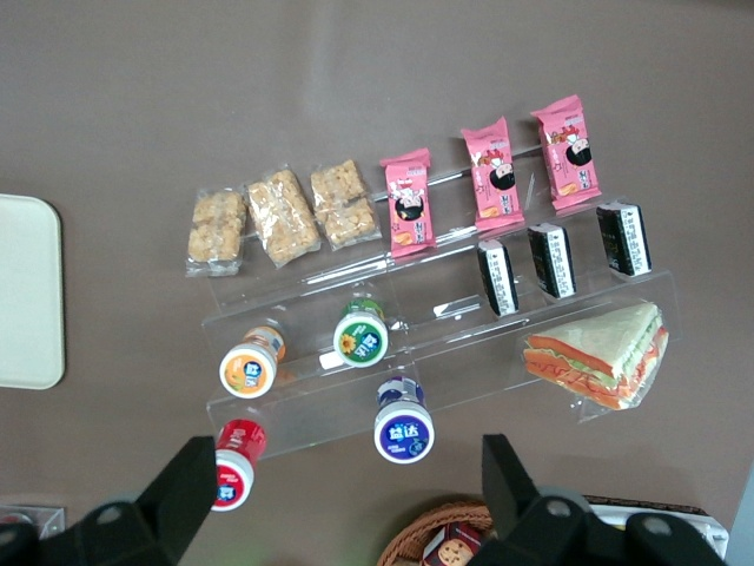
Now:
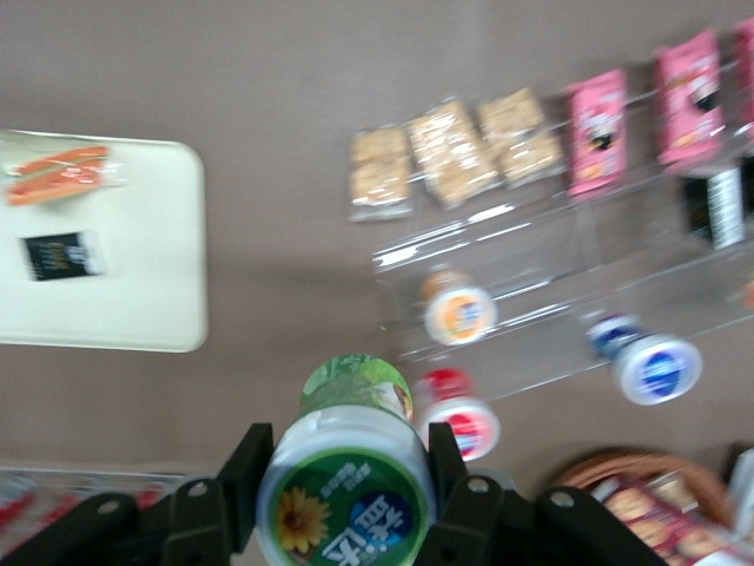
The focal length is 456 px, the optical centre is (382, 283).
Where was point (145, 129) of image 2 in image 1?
[7, 184]
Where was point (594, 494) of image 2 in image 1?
[429, 543]
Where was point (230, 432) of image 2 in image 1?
[88, 467]
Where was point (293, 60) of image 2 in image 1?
[143, 128]
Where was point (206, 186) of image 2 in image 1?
[65, 238]
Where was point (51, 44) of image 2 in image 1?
out of view
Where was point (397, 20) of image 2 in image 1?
[237, 96]
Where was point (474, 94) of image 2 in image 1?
[309, 163]
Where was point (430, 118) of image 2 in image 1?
[264, 184]
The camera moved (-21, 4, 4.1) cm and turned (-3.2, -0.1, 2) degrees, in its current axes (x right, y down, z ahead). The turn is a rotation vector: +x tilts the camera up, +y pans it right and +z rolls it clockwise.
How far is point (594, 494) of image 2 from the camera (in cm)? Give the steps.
Match in image 1: (429, 543)
Lens distortion: small
Without the rotation = (429, 543) rotated by (3.2, 0.1, -2) degrees = (437, 509)
Parallax in x = 437 - 594 = -157 px
Pixels from centre = 437 - 382 = 55 px
Depth = (focal length * move right - pixels from centre * move ahead) / parallax = (456 * (-21) - 55 * 4.1) / (-157) = (-9576 - 225.5) / (-157) = -9801.5 / (-157) = 62.4 cm
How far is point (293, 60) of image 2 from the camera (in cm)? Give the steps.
Match in image 1: (143, 128)
Lens distortion: small
Without the rotation = (143, 128) rotated by (3.2, 0.1, -2) degrees = (133, 108)
Parallax in x = 133 - 293 = -160 px
Pixels from centre = 133 - 382 = -249 px
Depth = (focal length * move right - pixels from centre * move ahead) / parallax = (456 * (-21) - (-249) * 4.1) / (-160) = (-9576 - (-1020.9)) / (-160) = -8555.1 / (-160) = 53.5 cm
